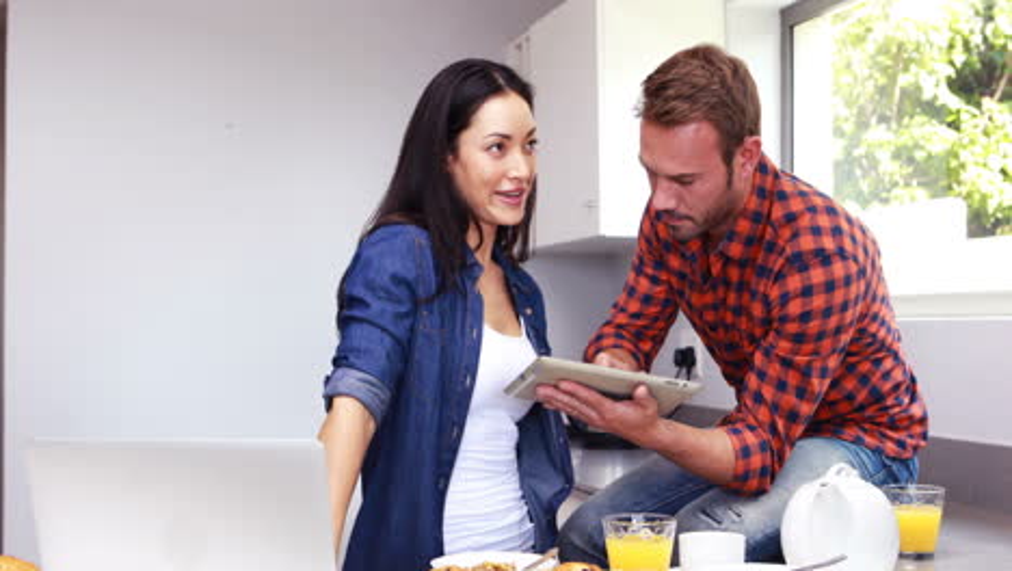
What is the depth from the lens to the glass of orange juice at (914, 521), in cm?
158.7
